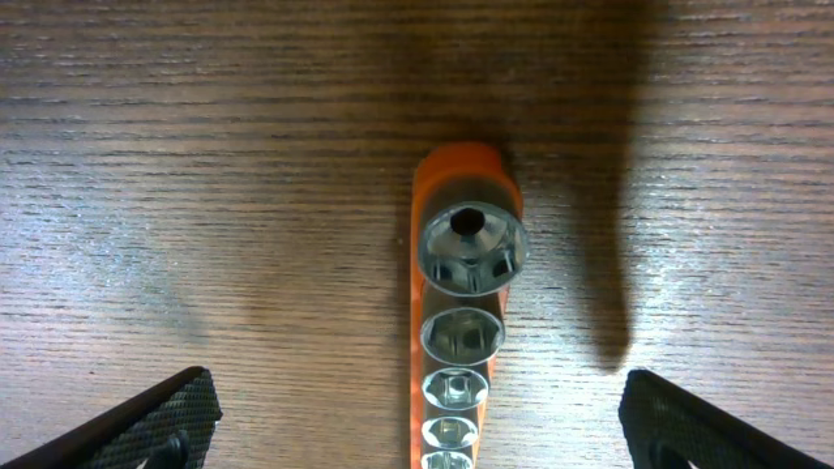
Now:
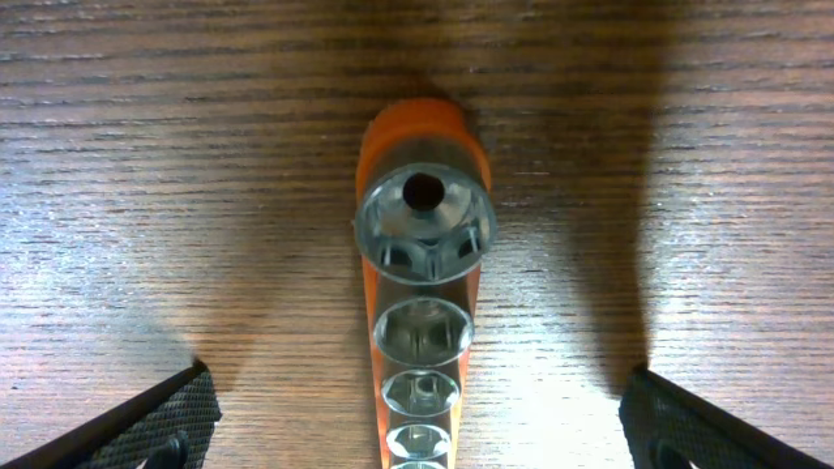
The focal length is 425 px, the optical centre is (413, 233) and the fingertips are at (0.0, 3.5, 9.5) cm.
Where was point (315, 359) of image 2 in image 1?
[356, 359]
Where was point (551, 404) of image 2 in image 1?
[565, 409]
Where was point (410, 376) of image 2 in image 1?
[444, 375]
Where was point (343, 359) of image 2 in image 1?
[381, 360]
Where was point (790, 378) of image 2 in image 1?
[787, 395]
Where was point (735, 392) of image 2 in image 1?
[736, 406]
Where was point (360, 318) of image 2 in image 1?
[400, 323]
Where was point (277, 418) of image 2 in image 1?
[316, 412]
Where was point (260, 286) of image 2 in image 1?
[314, 292]
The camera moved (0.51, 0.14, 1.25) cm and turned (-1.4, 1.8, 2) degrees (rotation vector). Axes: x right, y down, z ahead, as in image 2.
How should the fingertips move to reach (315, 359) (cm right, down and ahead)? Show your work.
Same point in image 1: (356, 359)
Lens distortion: small
With the camera's turn undone = (356, 359) rotated by (1.4, -1.8, -2) degrees = (347, 350)
Shift in x = 347 - 315 = 32 px
Pixels from centre = 347 - 413 = -66 px
Depth = (focal length × move right - pixels from centre × move ahead) / shift = (425 × 0.51 - (-66) × 1.25) / 32 = (216.75 - (-82.5)) / 32 = 299.25 / 32 = 9.4 cm
Right of the camera = (x - centre x) × depth / focal length = (315 - 413) × 9.4 / 425 = -2.2 cm
Down from the camera = (y - centre y) × depth / focal length = (359 - 233) × 9.4 / 425 = 2.8 cm
From the fingertips = (right, down, depth) - fingertips = (-2.2, 2.8, 9.4) - (0.0, 3.5, 9.5) = (-2.2, -0.7, -0.1) cm
Between the fingers? maybe
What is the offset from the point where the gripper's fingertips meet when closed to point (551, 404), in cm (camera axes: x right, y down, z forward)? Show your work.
Same point in image 1: (565, 409)
Lens distortion: small
With the camera's turn undone = (565, 409) rotated by (1.4, -1.8, -2) degrees = (554, 390)
Shift in y = 390 - 404 = -14 px
Pixels from centre = 390 - 233 = 157 px
Depth = (focal length × move down - pixels from centre × move ahead) / shift = (425 × 0.14 - 157 × 1.25) / (-14) = (59.5 - 196.25) / (-14) = -136.75 / (-14) = 9.8 cm
Right of the camera = (x - centre x) × depth / focal length = (551 - 413) × 9.8 / 425 = 3.2 cm
Down from the camera = (y - centre y) × depth / focal length = (404 - 233) × 9.8 / 425 = 3.9 cm
From the fingertips = (right, down, depth) - fingertips = (3.2, 3.9, 9.8) - (0.0, 3.5, 9.5) = (3.2, 0.4, 0.3) cm
Between the fingers? maybe
